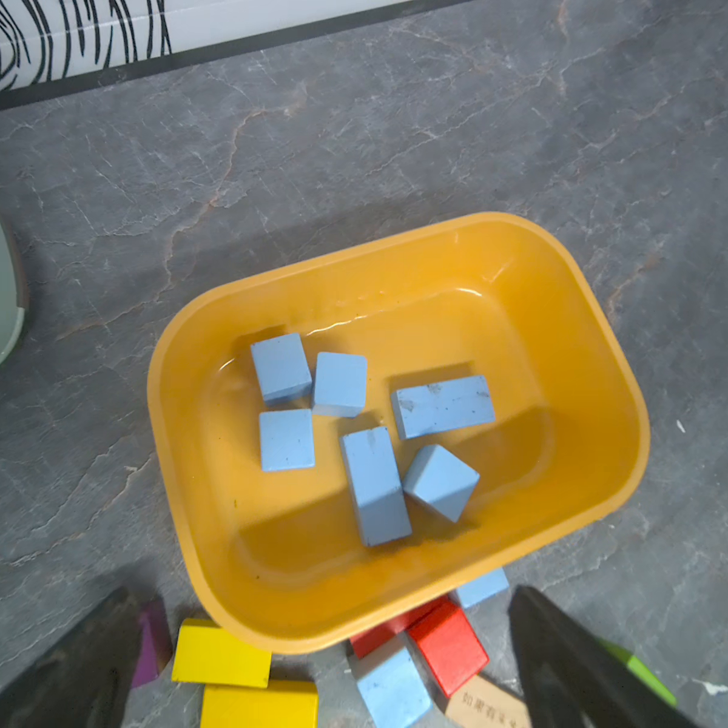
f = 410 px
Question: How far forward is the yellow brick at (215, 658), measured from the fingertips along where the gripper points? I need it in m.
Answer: Close to 0.064 metres.

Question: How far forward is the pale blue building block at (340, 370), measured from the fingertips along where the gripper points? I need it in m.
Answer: Close to 0.149 metres.

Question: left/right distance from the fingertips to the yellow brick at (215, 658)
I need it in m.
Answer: That's 0.057 metres to the left.

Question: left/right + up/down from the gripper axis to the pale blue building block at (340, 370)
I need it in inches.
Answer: Go 0.4 inches to the right and 0.8 inches down.

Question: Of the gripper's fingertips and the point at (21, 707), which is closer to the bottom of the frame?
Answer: The point at (21, 707) is nearer the bottom of the frame than the gripper's fingertips.

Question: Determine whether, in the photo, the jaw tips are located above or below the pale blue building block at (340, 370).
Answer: In the photo, the jaw tips are below the pale blue building block at (340, 370).

